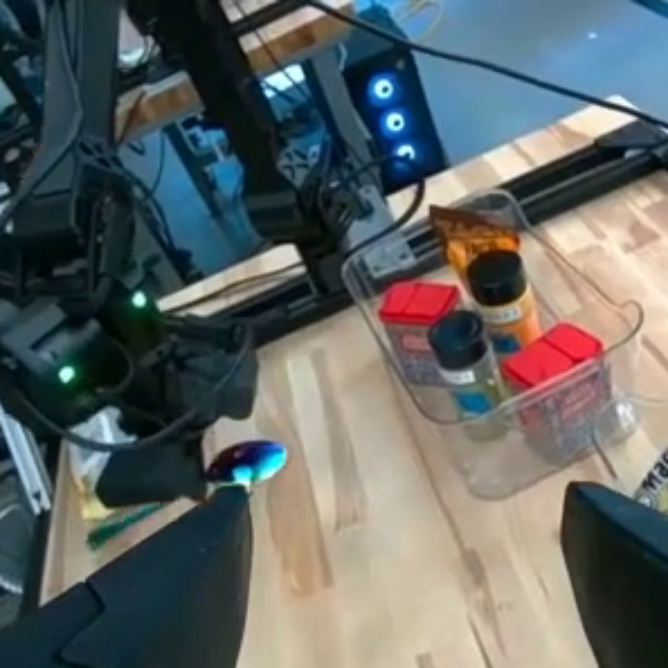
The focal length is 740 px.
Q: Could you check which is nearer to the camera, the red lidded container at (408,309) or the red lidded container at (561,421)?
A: red lidded container at (561,421)
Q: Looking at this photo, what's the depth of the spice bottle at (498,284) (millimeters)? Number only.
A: 563
